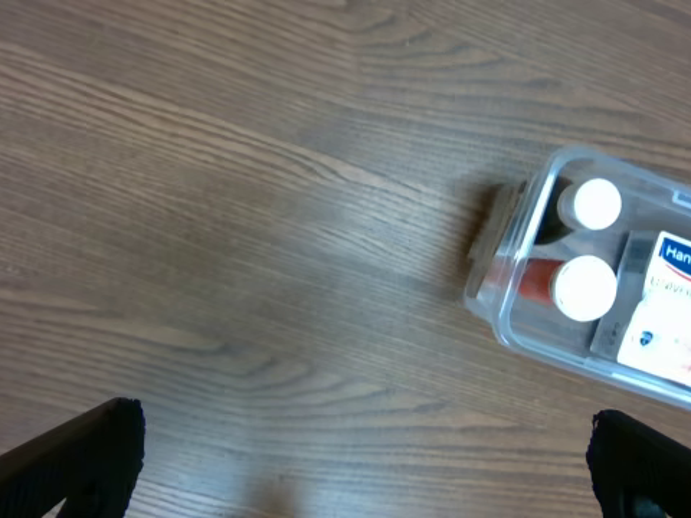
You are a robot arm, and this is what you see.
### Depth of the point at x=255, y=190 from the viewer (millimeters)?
360 mm

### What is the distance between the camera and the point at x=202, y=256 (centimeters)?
36 cm

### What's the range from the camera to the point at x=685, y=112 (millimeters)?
388 mm

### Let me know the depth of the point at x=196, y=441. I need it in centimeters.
36 cm

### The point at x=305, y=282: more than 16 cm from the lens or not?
Yes

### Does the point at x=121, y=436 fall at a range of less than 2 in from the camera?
No

